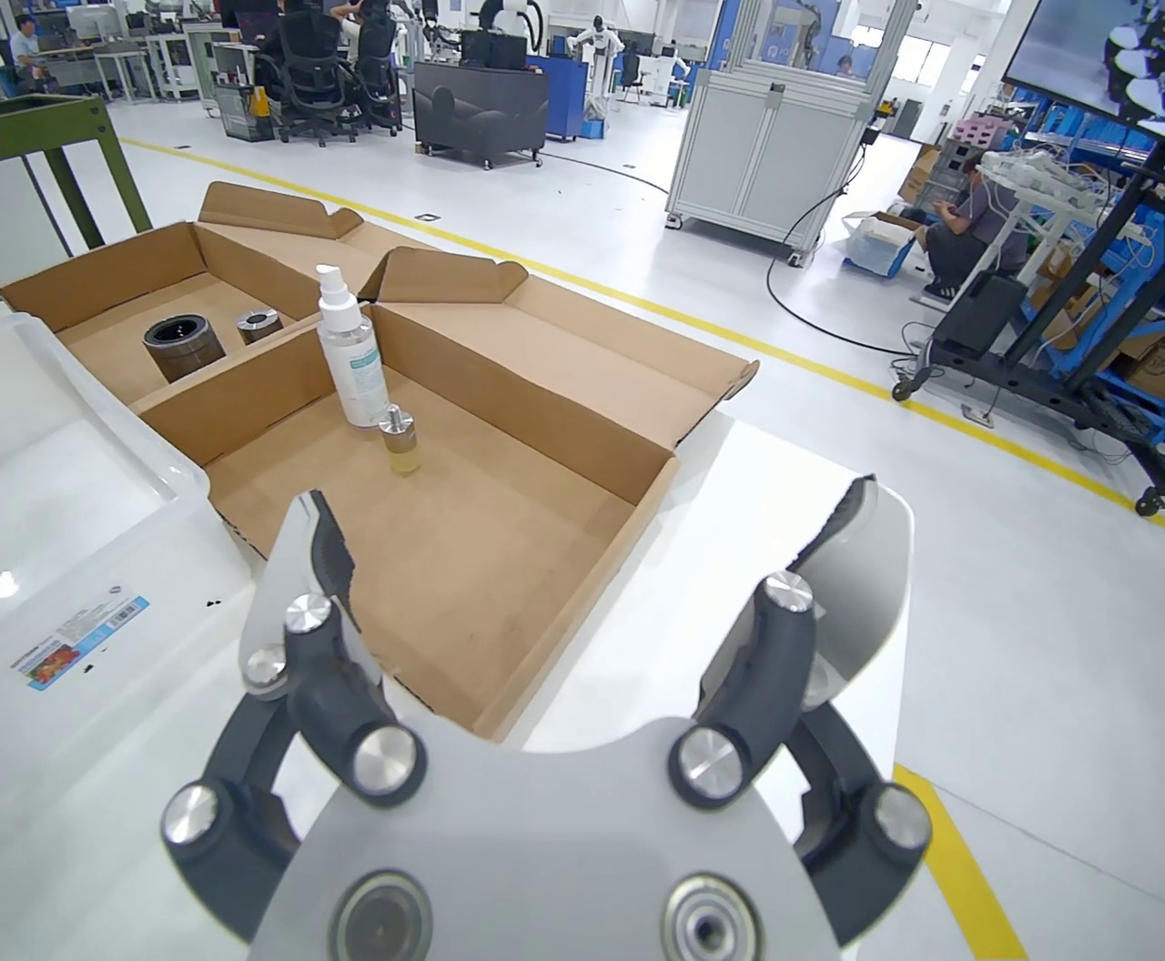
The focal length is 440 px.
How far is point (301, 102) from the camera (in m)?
3.34
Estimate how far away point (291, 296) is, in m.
0.47
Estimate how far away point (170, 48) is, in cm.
390.6
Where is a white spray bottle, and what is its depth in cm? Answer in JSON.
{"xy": [346, 331], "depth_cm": 32.2}
